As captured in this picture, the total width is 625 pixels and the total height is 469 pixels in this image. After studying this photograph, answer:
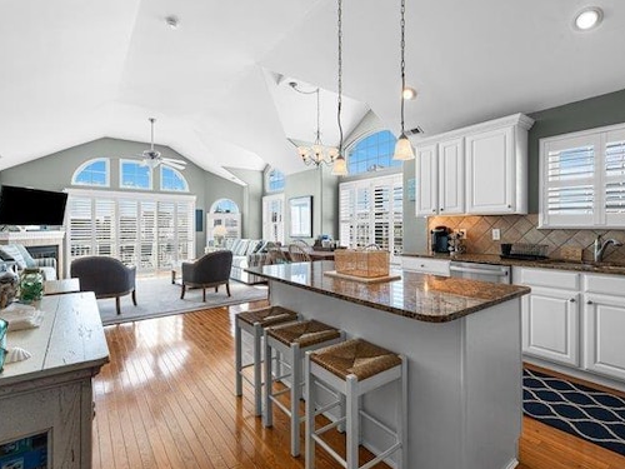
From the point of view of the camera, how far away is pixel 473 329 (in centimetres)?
160

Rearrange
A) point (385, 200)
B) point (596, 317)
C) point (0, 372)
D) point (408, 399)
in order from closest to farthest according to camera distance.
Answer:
point (0, 372) < point (408, 399) < point (596, 317) < point (385, 200)

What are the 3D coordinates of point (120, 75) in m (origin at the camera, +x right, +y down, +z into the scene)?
(-2.49, -2.09, 4.62)

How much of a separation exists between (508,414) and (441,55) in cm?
302

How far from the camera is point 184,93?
5.37 metres

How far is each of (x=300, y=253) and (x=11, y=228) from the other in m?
5.76

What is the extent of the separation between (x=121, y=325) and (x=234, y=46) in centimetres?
366

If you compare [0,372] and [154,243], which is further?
[154,243]

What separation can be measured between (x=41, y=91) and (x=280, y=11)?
10.7 ft

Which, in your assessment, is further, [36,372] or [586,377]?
[586,377]

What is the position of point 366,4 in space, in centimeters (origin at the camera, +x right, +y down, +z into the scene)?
(47, -196, 284)

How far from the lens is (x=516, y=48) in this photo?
2.86 metres

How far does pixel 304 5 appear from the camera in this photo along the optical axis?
300cm

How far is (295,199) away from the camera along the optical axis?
812cm

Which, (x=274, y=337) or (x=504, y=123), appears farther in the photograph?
(x=504, y=123)

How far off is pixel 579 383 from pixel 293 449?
2355mm

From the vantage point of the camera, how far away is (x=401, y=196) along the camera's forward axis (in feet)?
18.8

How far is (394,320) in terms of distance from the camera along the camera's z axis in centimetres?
187

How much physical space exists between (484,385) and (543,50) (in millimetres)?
2795

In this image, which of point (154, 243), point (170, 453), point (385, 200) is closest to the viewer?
point (170, 453)

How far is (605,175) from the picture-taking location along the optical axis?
2.98 m

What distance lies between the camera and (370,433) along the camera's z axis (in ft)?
6.89

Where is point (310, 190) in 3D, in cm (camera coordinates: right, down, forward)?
(-1, -96, 750)
